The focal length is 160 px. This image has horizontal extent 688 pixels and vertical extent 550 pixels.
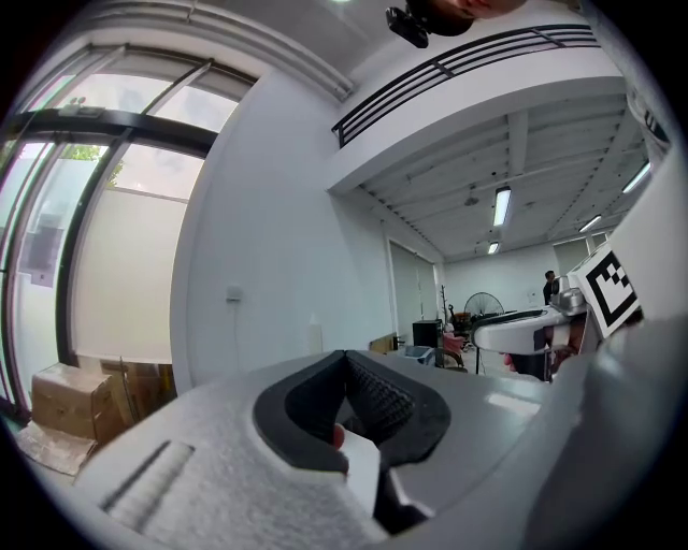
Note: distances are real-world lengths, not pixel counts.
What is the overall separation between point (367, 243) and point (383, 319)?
1.009 m

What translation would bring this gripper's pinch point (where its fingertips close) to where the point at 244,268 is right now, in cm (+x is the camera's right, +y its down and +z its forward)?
(-64.5, -9.2, 84.2)

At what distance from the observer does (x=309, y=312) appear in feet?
4.113

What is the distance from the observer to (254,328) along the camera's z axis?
931 millimetres

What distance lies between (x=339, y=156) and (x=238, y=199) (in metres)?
1.201

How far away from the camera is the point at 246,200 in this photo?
1.009 meters

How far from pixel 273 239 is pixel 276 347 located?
777 millimetres

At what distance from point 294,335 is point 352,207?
1581mm

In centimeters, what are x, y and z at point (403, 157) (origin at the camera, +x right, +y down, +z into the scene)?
(53.5, -103.5, 120.2)

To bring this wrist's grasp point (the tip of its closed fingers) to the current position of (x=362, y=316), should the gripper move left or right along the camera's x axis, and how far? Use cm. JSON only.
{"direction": "right", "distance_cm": 20.6}

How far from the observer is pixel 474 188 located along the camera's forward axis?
1803mm

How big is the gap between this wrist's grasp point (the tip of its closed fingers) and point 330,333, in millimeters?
1346

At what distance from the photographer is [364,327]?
1.724 metres

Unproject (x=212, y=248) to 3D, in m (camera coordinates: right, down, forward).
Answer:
(-0.793, -0.154, 0.819)

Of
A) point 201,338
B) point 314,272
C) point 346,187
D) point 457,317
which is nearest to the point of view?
point 201,338

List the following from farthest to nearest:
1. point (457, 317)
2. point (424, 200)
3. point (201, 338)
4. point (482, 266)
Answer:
point (457, 317)
point (482, 266)
point (424, 200)
point (201, 338)

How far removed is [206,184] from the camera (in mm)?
799

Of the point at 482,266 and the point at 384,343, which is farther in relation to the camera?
the point at 482,266

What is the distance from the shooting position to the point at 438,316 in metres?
4.549

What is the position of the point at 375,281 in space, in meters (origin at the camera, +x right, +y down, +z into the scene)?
(0.411, 0.101, 2.020)

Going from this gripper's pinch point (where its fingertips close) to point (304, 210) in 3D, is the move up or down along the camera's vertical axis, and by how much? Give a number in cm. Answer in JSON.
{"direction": "up", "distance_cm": 63.3}

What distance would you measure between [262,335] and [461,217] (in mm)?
3650

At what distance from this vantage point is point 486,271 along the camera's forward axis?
3.913 m

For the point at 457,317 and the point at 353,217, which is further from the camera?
the point at 457,317

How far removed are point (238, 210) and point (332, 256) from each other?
896mm

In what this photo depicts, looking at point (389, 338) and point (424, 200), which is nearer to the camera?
point (389, 338)

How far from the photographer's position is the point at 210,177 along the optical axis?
0.814 m
